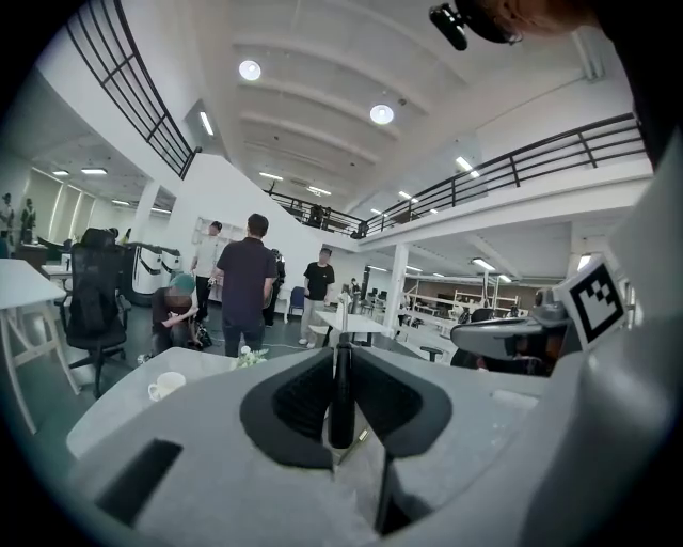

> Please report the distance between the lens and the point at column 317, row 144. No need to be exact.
Approximately 5.2 meters.
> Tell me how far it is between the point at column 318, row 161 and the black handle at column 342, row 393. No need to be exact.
approx 7.6 meters
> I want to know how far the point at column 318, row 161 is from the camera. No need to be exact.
That's 6.0 meters.
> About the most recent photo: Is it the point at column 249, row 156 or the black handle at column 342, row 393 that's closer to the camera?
It's the black handle at column 342, row 393.
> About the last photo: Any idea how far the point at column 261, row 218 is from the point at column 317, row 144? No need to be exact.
They're about 5.8 meters apart.
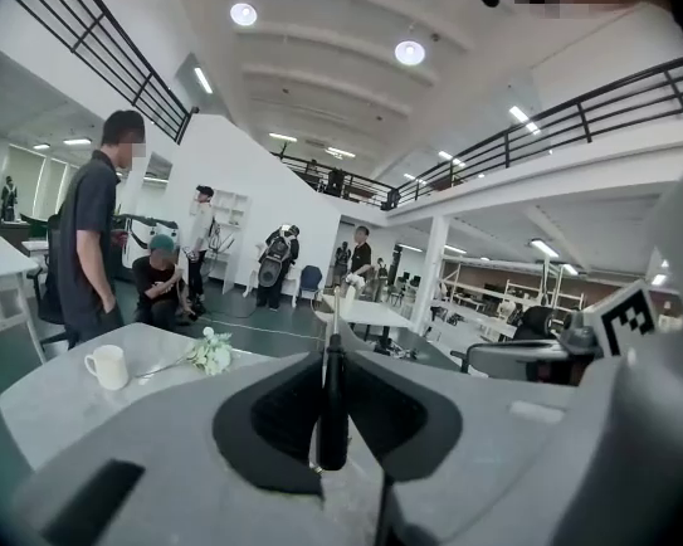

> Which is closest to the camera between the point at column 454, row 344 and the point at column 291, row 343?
The point at column 291, row 343 is the nearer one.
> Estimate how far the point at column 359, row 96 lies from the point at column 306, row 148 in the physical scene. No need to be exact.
It's about 3.3 meters.
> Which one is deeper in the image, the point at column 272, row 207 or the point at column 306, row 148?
The farther one is the point at column 306, row 148.
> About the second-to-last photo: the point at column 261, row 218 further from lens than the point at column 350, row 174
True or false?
False
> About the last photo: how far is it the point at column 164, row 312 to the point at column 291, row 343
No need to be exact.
I get 1.5 meters.
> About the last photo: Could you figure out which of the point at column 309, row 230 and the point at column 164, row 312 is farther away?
It would be the point at column 309, row 230.
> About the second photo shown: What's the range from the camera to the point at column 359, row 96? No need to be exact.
Its depth is about 4.3 meters.
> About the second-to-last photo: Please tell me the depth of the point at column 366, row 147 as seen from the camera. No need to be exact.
Depth: 5.1 meters.
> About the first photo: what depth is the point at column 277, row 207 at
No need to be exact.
Somewhere near 3.6 meters.
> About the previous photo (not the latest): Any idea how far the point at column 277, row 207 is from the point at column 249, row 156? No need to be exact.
~4.7 meters
